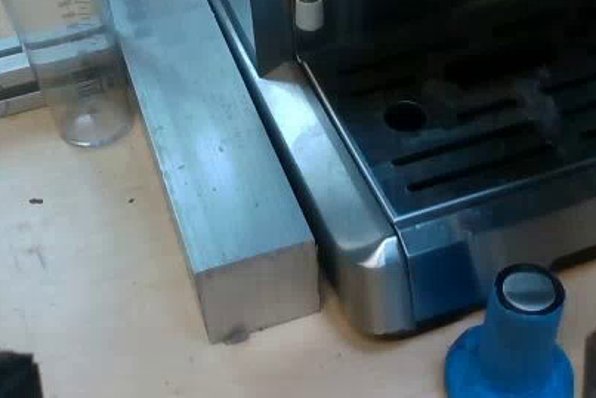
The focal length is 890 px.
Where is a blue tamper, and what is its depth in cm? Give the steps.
Location: (508, 373)
Edge pixels: (447, 353), (564, 353)
Size in the image = 564 - 447 = 117 px
Physical size ≈ 4.6 cm
Depth = focal length * physical size / size in the image = 890 * 4.6 / 117 = 35.0 cm
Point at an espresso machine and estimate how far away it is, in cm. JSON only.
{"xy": [488, 28], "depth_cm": 43.4}
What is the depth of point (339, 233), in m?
0.361
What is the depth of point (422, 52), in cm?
42.4
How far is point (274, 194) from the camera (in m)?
0.378
